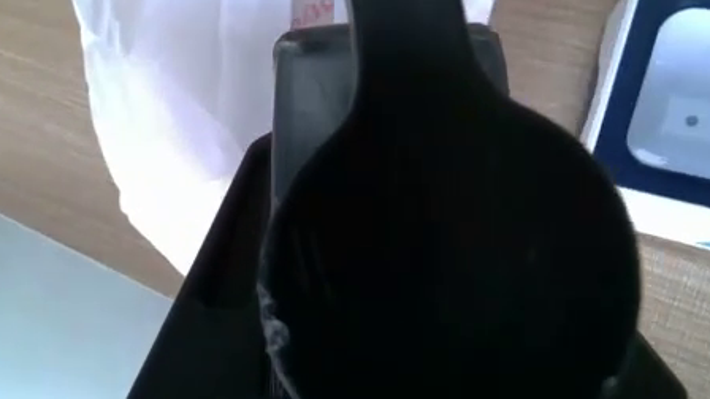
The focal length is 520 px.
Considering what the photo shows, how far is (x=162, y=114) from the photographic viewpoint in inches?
11.85

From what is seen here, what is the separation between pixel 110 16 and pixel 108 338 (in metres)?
1.16

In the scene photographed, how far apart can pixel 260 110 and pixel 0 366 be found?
4.753ft

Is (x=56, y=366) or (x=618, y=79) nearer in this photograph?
(x=618, y=79)

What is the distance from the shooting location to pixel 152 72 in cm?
31.6

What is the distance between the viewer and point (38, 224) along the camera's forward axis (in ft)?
1.25

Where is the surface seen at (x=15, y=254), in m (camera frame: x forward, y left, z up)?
(1.362, 0.932, -0.151)

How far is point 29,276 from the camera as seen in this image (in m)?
1.34

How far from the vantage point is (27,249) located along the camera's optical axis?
1.35m

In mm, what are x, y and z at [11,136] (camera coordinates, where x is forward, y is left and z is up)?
(396, 277, 50)

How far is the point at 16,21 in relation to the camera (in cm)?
40.3

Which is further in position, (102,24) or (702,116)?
(102,24)

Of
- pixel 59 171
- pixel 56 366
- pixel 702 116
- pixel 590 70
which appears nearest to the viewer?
pixel 702 116

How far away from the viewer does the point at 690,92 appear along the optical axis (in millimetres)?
214

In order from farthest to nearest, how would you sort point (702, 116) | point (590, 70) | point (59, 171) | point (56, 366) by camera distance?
point (56, 366)
point (59, 171)
point (590, 70)
point (702, 116)

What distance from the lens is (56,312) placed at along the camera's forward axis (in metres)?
1.31

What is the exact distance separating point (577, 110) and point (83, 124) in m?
0.34

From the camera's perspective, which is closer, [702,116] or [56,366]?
[702,116]

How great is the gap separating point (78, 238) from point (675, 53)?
378 mm

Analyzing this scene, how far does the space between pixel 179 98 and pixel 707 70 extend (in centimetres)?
27.3

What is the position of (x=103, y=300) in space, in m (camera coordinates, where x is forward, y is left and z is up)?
(1.272, 0.632, -0.253)

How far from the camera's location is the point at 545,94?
287 millimetres

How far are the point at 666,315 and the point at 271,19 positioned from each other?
276 millimetres
